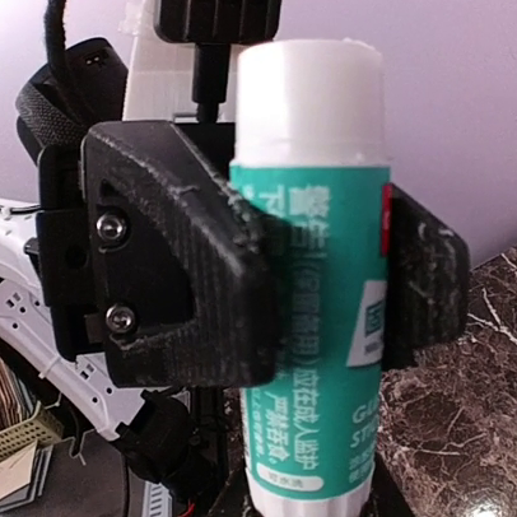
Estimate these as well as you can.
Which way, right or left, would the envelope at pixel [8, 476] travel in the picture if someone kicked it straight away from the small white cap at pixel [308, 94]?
left
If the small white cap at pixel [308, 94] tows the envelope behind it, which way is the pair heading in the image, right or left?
right
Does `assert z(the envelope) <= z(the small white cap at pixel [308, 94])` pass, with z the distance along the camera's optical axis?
no
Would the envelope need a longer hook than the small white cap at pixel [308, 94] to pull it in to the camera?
yes
